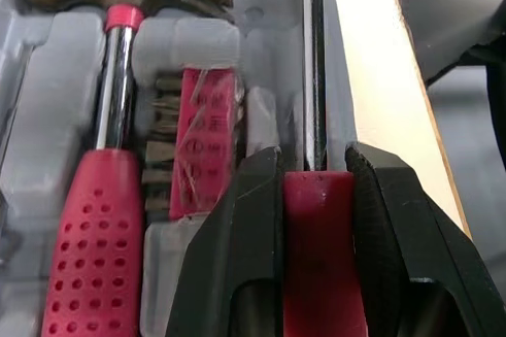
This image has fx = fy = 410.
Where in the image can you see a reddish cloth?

not in view

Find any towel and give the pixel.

not found

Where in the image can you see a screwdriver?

<312, 34>

